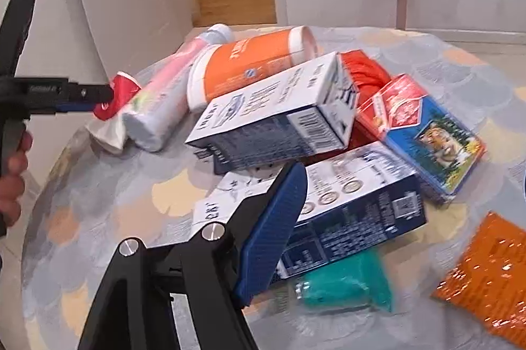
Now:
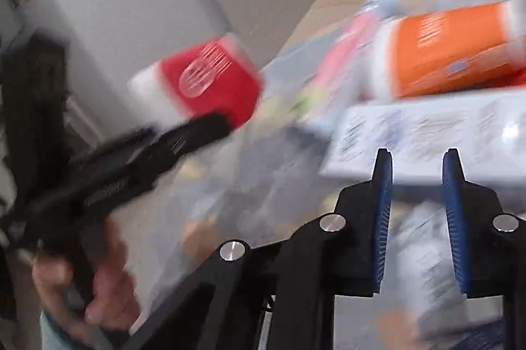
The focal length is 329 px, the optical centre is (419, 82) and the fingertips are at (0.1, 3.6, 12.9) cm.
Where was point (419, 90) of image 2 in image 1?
[223, 91]
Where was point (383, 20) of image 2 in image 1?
[212, 45]
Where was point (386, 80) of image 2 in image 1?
[201, 85]
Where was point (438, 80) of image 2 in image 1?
[237, 83]
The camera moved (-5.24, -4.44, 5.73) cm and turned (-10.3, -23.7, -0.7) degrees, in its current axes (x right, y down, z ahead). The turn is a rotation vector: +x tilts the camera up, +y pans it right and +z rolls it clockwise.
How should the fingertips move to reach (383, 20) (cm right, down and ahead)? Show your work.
In image 1: (212, 45)
Lens distortion: too large to triangulate
Estimated depth ≈ 28.4 cm
Right of the camera = (x − centre x) × depth / focal length = (383 − 419) × 28.4 / 329 = -3.1 cm
Down from the camera = (y − centre y) × depth / focal length = (20 − 82) × 28.4 / 329 = -5.4 cm
Offset = (right, down, depth) − fingertips = (-3.1, -5.4, 28.4) − (0.1, 3.6, 12.9) = (-3.2, -9.0, 15.5) cm
Would the fingertips close on that exact spot? no
